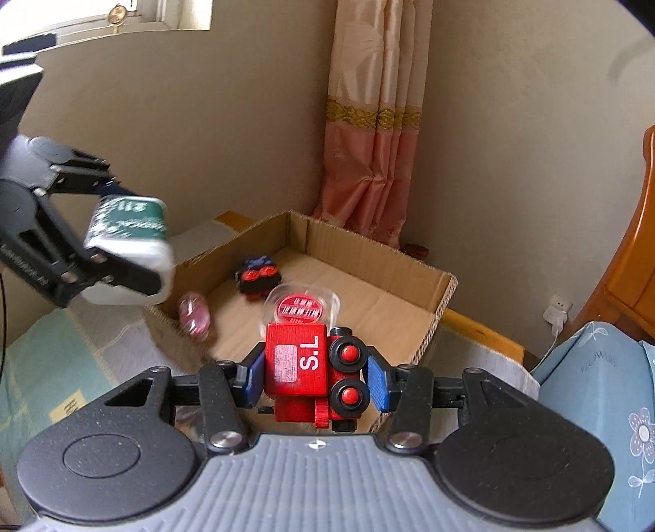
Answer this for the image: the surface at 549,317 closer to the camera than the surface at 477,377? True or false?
false
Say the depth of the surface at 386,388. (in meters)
0.10
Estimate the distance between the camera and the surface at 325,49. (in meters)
0.61
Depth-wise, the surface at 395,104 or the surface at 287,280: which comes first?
surface at 287,280
